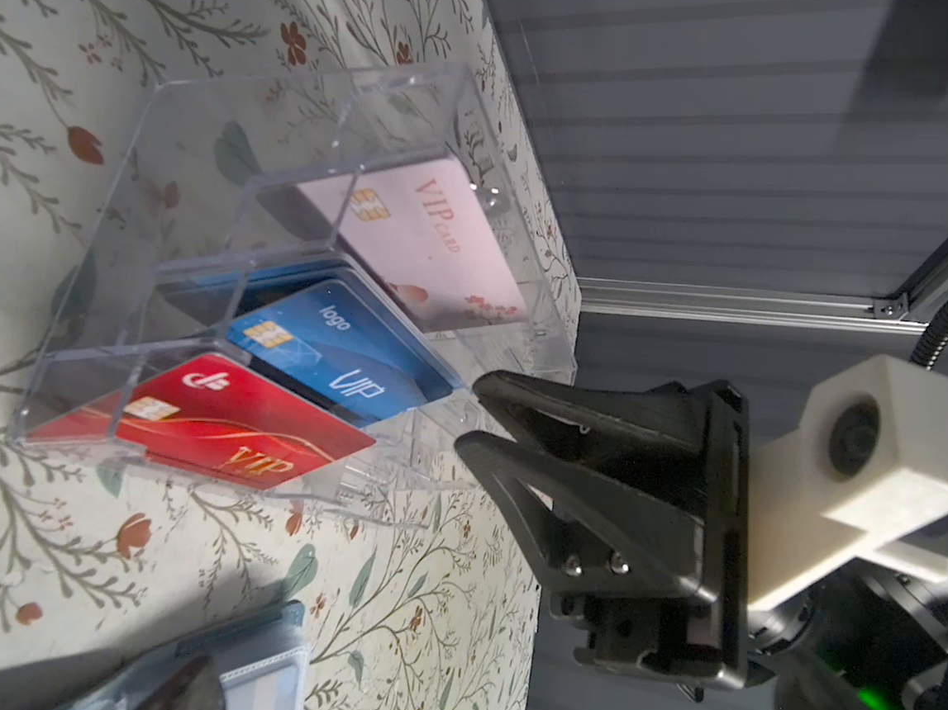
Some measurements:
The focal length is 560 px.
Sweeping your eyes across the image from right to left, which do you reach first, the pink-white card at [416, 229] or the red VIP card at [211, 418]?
the pink-white card

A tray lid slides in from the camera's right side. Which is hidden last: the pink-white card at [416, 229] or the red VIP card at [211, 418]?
the red VIP card

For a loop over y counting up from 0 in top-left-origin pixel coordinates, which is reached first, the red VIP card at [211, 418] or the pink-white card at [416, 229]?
the pink-white card

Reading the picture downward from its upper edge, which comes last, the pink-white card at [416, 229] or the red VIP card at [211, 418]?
the red VIP card

